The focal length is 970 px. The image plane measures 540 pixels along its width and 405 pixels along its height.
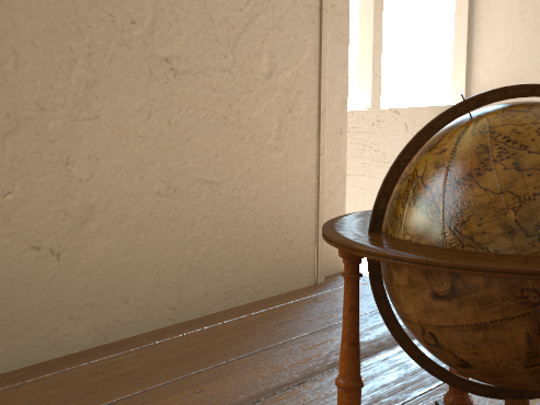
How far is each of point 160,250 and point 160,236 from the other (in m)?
0.08

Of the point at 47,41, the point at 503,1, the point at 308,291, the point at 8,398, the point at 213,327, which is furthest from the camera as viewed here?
the point at 503,1

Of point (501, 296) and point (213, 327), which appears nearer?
point (501, 296)

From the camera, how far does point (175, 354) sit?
16.8 feet

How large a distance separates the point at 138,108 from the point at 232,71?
0.85 metres

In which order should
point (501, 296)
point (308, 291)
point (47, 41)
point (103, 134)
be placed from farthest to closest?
point (308, 291) → point (103, 134) → point (47, 41) → point (501, 296)

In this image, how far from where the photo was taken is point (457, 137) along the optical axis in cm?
298

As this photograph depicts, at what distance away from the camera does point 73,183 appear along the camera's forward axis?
5.02 meters

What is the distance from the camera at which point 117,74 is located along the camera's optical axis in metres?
5.21

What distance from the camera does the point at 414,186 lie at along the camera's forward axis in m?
2.99

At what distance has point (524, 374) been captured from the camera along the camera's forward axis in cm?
292

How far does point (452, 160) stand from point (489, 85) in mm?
8034

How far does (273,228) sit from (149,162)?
4.22 ft

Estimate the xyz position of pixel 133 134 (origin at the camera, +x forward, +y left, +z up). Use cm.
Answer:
(534, 76, 38)

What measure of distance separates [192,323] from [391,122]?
4.39 metres

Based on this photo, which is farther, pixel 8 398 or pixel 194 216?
pixel 194 216

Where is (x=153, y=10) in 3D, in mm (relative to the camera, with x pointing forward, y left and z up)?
(5388, 647, 1070)

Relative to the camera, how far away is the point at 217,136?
5.92 meters

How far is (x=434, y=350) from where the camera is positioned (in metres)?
3.06

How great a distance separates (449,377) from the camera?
10.4 feet

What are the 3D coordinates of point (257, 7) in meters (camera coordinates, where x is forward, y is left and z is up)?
(6.13, 0.08, 1.23)

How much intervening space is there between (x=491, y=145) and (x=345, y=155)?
14.4 feet

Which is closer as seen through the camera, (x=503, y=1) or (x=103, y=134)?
(x=103, y=134)
